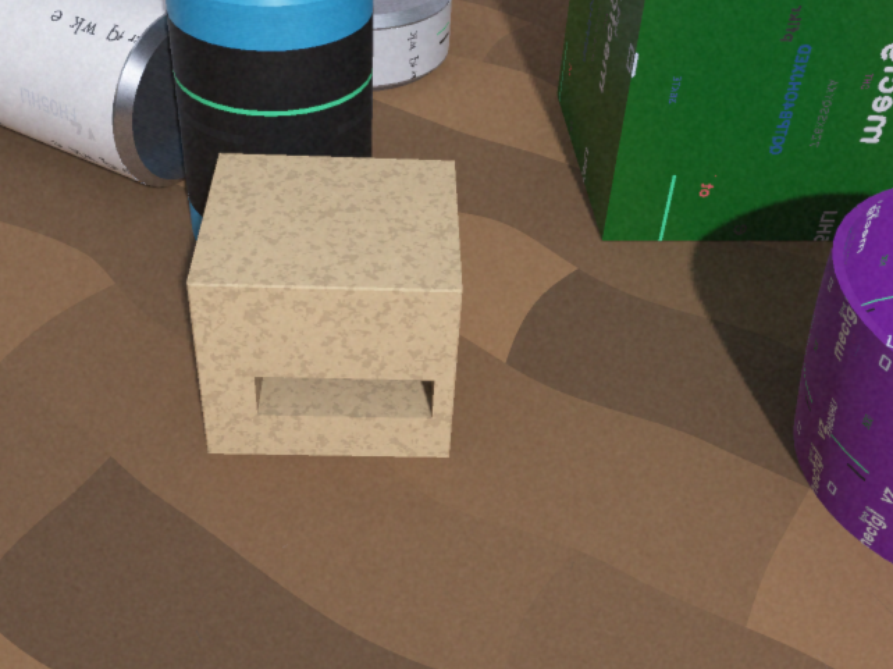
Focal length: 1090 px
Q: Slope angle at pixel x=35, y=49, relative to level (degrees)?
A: 55°.
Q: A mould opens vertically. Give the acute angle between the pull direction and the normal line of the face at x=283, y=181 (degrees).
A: 0°.
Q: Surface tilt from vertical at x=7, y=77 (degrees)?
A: 13°.
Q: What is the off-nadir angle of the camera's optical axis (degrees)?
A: 49°.
